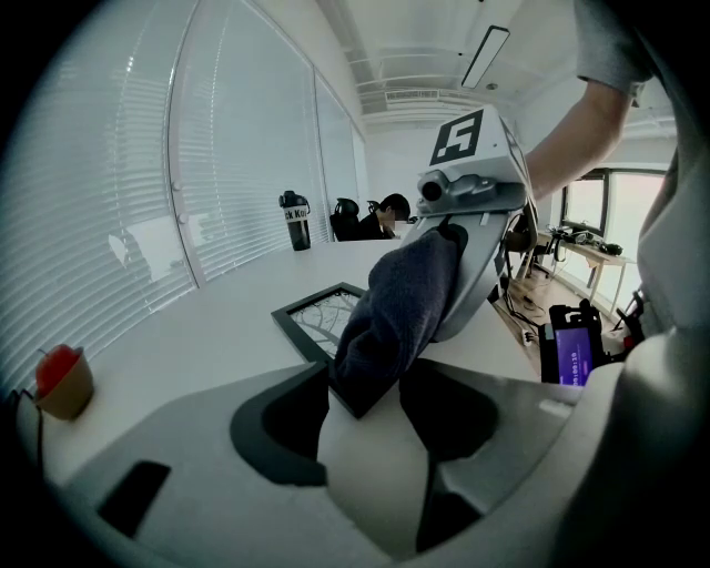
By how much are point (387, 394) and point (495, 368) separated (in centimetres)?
9.0

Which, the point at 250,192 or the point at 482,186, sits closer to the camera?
the point at 482,186

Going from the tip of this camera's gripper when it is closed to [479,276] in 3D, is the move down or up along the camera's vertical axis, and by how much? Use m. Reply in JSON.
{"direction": "up", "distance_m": 0.057}

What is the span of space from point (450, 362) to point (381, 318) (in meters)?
0.08

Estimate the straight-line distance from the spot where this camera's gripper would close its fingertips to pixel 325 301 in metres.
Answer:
0.12

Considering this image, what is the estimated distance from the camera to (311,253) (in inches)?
21.10

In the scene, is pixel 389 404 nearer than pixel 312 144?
Yes

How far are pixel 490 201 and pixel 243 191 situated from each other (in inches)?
30.12

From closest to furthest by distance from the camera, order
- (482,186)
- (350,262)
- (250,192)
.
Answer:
(482,186) < (350,262) < (250,192)

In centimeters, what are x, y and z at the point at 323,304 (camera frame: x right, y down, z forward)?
(-4.3, 2.9, 20.9)

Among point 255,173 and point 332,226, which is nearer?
point 255,173

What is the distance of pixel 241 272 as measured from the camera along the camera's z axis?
44.0 centimetres

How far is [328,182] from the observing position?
1263 mm

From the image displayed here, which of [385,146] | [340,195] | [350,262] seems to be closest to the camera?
[350,262]

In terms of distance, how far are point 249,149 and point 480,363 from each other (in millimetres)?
926

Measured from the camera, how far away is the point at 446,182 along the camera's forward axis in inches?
5.19

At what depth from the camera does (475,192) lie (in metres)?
0.12

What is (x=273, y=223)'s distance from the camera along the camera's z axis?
2.387ft

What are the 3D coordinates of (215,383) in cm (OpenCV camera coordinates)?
(-12.7, 9.1, 10.9)

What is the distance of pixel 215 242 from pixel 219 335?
456 mm

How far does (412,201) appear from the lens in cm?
277.4

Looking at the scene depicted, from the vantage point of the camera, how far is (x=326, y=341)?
148mm

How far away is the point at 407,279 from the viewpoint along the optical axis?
0.10m

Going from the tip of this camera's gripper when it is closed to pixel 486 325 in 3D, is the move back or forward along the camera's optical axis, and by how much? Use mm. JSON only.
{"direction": "forward", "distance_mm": 39}

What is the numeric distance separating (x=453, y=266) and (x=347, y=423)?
130 millimetres

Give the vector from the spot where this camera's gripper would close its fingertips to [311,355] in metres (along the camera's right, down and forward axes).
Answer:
(-0.046, 0.007, 0.018)

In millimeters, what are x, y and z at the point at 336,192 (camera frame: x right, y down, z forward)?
(-188, -822, 1416)
